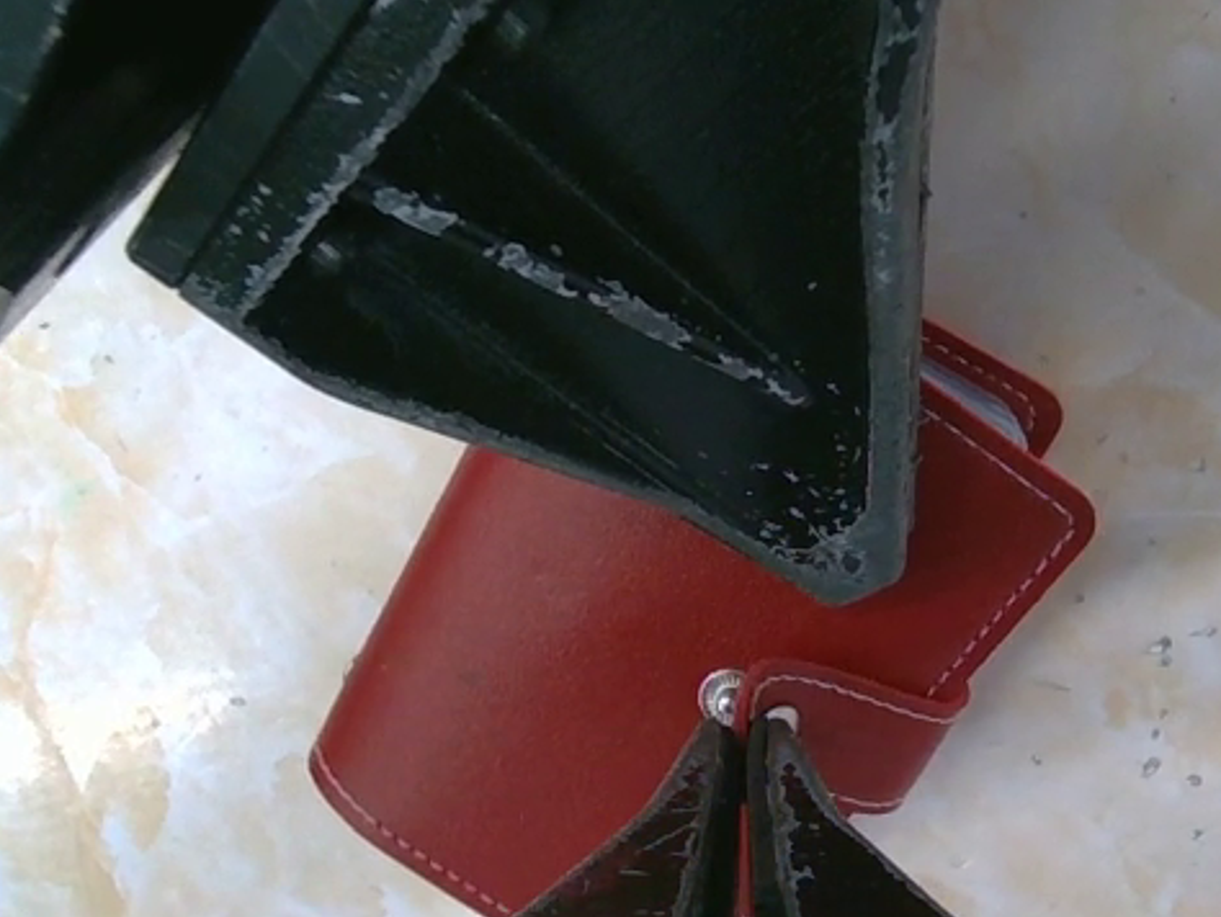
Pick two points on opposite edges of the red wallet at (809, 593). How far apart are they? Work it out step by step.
True size: about 11.8 cm
Endpoints: (322, 729), (1092, 515)
Size in pixels = sqrt((1092 - 322)^2 + (729 - 515)^2) = 799 px
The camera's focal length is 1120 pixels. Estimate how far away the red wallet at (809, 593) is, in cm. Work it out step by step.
Depth = focal length * true size / size in pixels = 1120 * 11.8 / 799 = 16.5 cm
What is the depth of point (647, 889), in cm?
8.9
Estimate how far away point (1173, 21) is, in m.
0.14
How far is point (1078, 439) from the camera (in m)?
0.16
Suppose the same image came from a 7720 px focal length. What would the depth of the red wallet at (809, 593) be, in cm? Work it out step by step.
Depth = focal length * true size / size in pixels = 7720 * 11.8 / 799 = 114.0 cm
